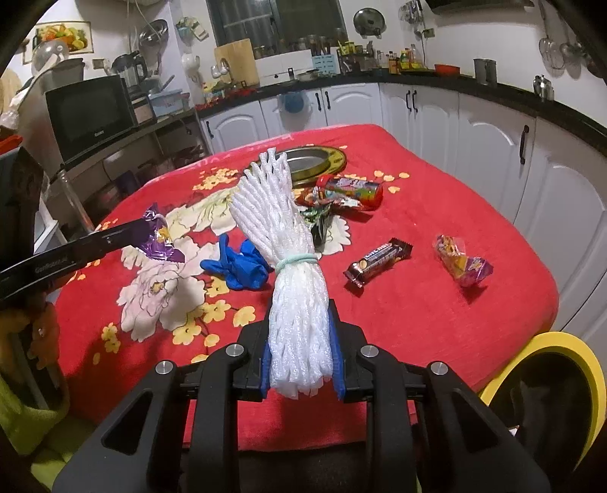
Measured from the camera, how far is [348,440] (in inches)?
4.65

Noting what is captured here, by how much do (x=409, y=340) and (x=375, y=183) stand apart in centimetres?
20.4

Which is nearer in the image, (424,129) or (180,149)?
(424,129)

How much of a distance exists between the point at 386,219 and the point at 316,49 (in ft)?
6.742

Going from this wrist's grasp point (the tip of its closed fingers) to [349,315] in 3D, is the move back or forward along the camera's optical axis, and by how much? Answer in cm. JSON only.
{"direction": "forward", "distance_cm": 5.6}

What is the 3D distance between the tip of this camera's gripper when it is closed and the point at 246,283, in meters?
0.109

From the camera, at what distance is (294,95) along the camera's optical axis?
4.128 feet

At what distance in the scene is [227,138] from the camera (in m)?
1.427

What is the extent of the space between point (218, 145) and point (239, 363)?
1.667m

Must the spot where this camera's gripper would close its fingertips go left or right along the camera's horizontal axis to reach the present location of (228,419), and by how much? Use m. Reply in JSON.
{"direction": "left", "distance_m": 0.021}

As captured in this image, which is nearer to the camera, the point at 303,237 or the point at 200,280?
the point at 303,237

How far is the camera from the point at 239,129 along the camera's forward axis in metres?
1.394

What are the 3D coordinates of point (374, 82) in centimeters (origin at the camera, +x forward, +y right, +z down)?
(124.2, 49.9, -113.6)

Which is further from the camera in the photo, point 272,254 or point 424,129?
point 424,129

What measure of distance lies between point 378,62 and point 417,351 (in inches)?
86.44

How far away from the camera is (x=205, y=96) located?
5.183 feet

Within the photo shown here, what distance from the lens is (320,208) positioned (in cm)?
29.3

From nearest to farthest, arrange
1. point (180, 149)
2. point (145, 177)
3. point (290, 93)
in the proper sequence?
point (145, 177) → point (290, 93) → point (180, 149)

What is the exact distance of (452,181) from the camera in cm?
30.1

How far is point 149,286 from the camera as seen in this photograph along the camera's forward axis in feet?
0.832

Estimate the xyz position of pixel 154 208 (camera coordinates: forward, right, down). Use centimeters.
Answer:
(19.1, -14.2, -3.9)

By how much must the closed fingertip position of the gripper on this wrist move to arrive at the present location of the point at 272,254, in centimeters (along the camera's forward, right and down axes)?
(0.3, -1.8, -3.3)

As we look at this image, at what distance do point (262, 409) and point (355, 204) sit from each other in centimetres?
24.1

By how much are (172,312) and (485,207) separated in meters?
0.415

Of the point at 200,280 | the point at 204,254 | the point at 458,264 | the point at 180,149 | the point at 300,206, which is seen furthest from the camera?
the point at 180,149

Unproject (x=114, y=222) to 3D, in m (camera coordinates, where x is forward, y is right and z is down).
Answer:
(0.448, -0.475, -0.068)

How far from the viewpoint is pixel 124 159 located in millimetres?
987
